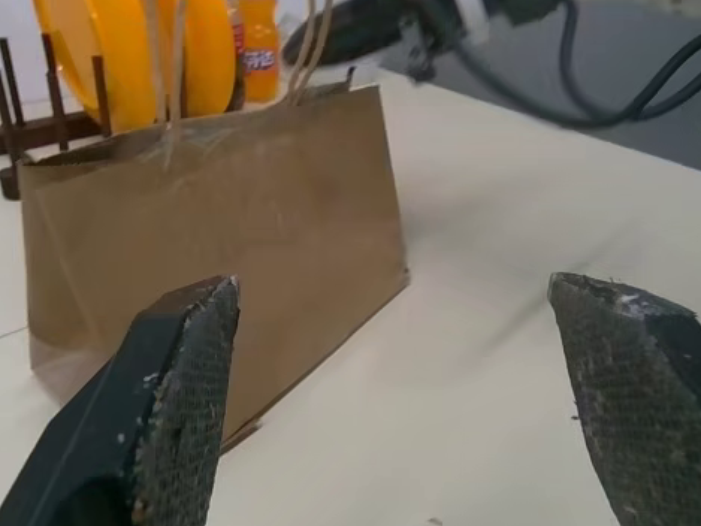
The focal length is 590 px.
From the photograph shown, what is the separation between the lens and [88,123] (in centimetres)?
54.5

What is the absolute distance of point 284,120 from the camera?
27.2 cm

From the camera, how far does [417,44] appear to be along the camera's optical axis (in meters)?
0.31

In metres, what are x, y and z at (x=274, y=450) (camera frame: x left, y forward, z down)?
(0.032, 0.253, 0.080)

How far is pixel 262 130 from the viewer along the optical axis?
0.26 m

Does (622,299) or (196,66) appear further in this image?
(196,66)

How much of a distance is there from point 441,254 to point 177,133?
0.729 feet

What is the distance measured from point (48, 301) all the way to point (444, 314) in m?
0.21

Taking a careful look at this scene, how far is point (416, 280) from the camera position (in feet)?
1.22

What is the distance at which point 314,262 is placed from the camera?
0.971 ft

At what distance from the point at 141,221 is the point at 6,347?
14.3 centimetres

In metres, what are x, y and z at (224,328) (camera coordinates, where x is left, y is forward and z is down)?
(0.020, 0.094, 0.010)

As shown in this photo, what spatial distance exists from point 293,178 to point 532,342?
0.526 feet

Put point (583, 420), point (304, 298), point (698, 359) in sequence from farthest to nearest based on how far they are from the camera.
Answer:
point (304, 298) > point (583, 420) > point (698, 359)

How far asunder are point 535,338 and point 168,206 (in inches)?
8.34

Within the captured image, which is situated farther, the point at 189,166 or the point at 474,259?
the point at 474,259

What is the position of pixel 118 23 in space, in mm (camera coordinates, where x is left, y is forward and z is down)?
(167, 415, -174)

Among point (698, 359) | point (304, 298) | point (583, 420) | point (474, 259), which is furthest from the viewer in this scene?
point (474, 259)

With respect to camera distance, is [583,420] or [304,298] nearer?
[583,420]

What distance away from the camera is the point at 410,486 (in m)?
0.24

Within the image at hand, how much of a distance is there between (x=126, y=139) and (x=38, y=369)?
0.427 feet

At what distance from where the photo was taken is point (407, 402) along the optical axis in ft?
0.93

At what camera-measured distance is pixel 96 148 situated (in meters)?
0.21
